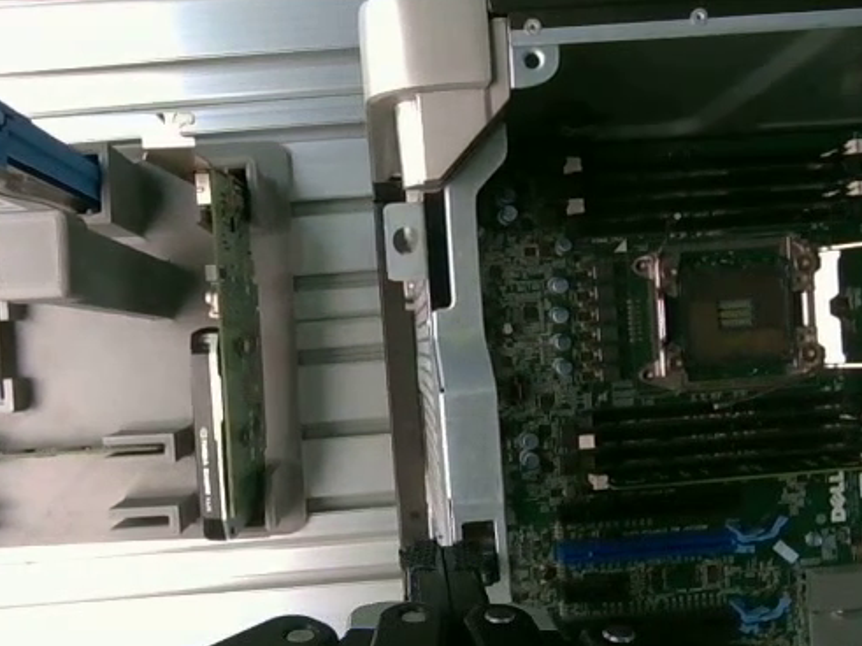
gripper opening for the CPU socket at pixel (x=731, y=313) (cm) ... 8.4
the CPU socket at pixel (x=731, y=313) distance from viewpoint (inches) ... 13.9
